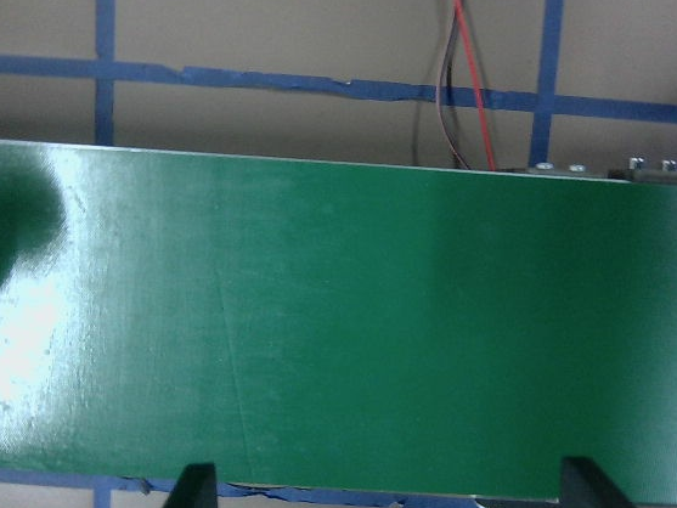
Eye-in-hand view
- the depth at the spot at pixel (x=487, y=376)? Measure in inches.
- 10.1 inches
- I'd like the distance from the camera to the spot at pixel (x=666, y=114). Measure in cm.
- 31.0 centimeters
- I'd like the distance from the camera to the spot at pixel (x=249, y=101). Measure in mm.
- 307 millimeters
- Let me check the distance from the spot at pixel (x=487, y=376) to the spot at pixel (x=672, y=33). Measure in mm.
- 212 millimeters
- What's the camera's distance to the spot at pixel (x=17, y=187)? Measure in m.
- 0.244 meters
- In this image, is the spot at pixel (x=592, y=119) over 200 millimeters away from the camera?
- yes
